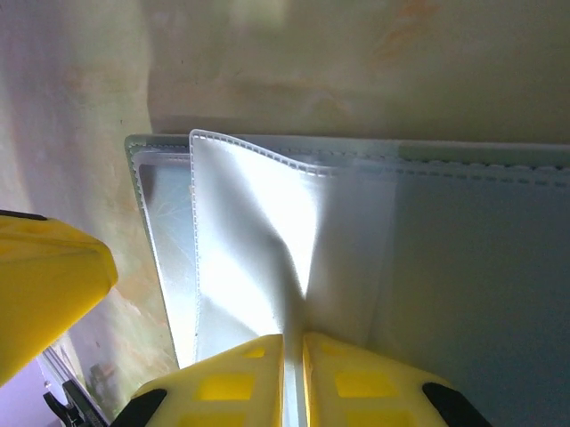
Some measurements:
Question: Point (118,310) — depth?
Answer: 214 millimetres

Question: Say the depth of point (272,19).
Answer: 77 millimetres

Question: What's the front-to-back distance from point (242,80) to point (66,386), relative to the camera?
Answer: 349 millimetres

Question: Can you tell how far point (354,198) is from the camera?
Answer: 71 millimetres

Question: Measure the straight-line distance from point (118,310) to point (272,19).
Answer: 200 millimetres

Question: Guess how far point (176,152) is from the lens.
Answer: 102 millimetres

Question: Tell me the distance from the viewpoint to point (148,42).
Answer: 110 millimetres

